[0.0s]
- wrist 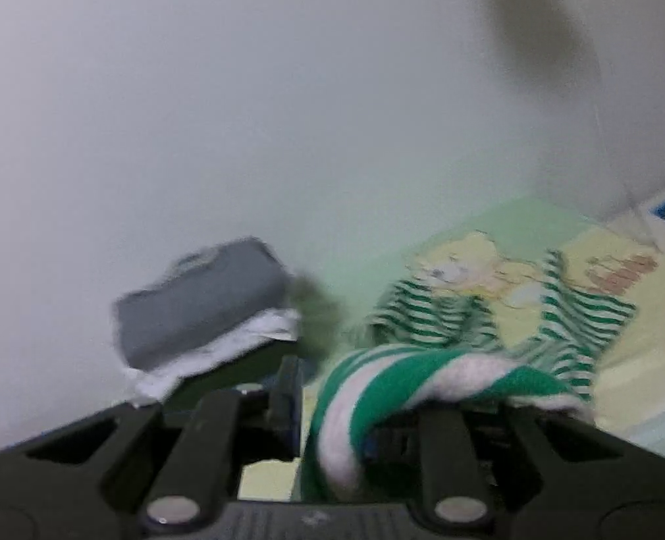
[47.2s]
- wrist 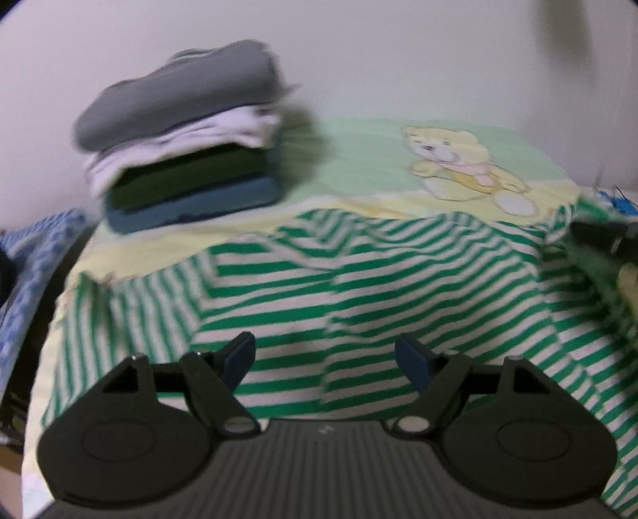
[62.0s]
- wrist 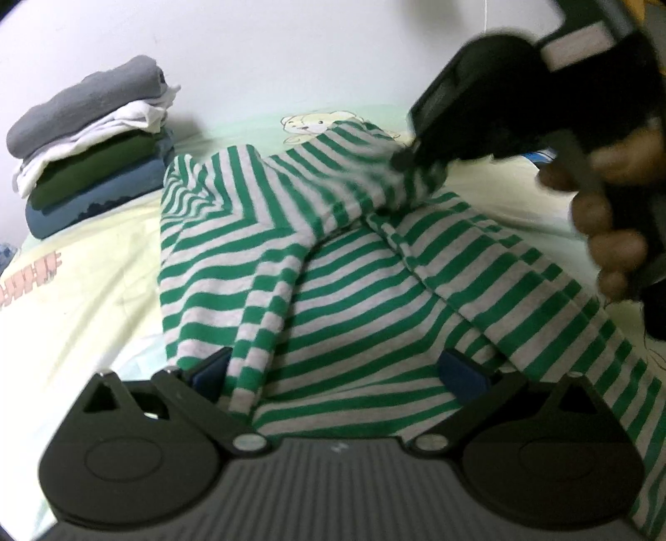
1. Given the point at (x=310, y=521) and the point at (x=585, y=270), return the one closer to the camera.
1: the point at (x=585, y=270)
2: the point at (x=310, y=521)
2
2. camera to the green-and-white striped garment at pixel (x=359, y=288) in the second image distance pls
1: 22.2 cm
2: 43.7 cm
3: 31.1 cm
1
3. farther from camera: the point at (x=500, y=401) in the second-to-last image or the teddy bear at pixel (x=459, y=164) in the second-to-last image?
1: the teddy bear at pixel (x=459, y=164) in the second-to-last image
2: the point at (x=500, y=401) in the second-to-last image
1
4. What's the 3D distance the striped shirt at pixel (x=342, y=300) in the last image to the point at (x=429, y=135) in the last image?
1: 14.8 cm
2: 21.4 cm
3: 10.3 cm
3
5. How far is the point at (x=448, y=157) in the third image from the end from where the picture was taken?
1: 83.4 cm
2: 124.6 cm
1
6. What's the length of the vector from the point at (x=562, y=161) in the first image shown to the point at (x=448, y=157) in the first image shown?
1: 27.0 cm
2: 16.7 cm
1
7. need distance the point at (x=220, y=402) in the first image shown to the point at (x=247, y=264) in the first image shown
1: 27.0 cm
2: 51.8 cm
2
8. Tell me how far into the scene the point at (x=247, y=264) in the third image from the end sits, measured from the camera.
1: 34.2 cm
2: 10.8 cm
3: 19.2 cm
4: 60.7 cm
4
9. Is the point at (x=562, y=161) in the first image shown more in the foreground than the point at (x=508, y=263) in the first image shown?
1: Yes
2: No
2
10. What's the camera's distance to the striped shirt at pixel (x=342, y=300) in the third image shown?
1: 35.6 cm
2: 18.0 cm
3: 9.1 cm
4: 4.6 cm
2
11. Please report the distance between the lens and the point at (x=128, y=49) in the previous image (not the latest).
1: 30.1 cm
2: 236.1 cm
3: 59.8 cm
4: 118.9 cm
1
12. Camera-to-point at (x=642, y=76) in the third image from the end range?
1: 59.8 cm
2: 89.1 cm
2
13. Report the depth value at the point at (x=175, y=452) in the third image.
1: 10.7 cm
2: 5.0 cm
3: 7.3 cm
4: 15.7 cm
2
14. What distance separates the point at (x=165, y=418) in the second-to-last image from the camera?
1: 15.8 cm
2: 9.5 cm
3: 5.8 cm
3
